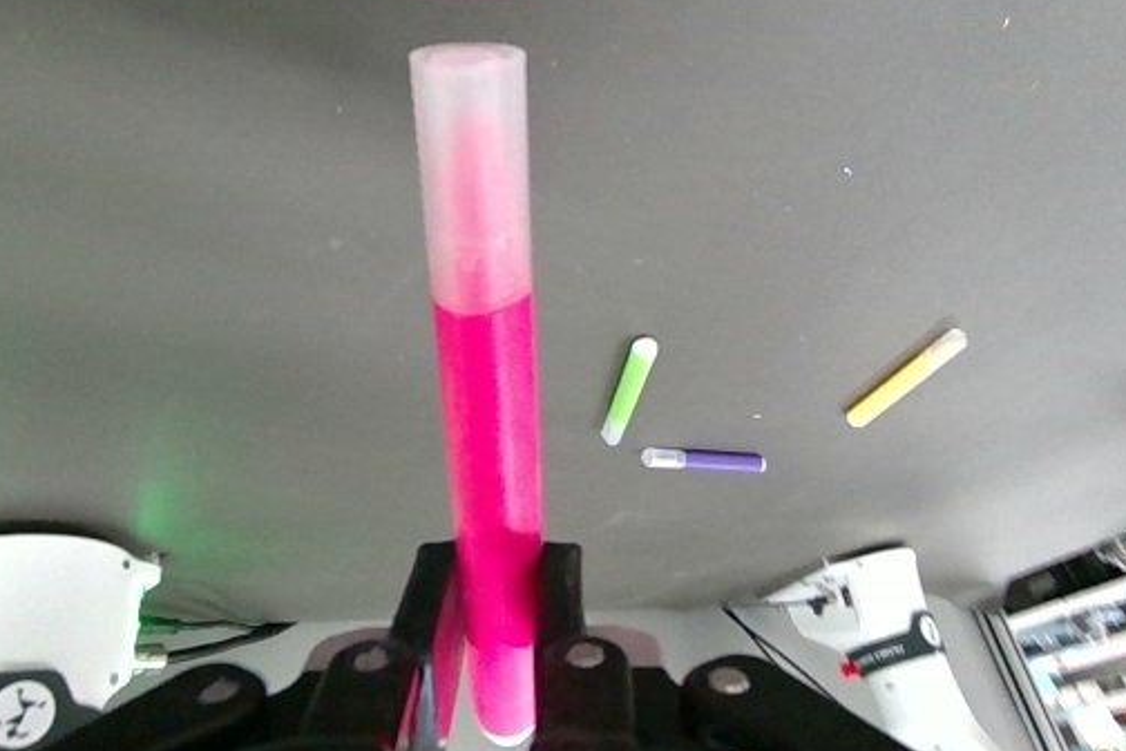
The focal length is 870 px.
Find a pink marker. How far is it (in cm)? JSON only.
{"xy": [468, 88], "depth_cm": 10.7}
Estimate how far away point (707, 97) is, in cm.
36.5
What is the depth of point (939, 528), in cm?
112.9
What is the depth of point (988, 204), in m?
0.484
